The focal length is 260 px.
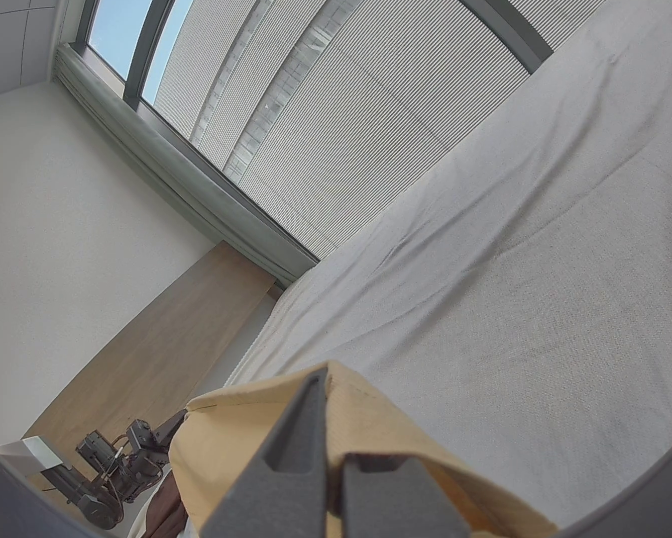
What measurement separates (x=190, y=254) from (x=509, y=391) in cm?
146.2

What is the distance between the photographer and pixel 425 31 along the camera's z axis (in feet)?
2.303

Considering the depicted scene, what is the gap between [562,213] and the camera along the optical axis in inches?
9.34

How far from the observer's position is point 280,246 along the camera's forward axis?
1.355 metres

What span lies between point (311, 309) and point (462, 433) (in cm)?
65.5

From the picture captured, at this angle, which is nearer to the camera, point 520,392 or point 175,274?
point 520,392

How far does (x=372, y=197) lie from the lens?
45.12 inches

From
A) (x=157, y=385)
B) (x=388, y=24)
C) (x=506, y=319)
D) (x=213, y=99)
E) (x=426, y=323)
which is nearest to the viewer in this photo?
(x=506, y=319)

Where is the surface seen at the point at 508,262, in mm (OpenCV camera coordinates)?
(206, -3, 278)

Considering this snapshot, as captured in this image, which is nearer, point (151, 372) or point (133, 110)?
point (151, 372)

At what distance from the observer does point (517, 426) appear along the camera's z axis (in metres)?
0.158

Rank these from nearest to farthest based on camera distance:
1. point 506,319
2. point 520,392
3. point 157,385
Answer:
point 520,392, point 506,319, point 157,385

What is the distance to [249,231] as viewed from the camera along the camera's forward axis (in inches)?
51.73

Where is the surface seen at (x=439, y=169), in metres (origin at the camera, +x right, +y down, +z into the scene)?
(0.333, -0.310, 0.757)

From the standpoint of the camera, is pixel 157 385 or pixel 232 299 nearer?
pixel 157 385

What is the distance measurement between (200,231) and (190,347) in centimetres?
69.0

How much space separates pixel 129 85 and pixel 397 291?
188.9cm

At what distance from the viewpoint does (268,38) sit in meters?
0.843

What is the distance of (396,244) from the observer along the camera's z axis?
63.1 cm

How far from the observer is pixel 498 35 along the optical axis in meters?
0.613

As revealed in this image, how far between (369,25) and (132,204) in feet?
4.829

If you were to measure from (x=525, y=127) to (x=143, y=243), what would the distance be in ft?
5.183

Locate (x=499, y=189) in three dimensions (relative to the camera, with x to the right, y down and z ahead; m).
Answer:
(0.281, -0.129, 0.386)
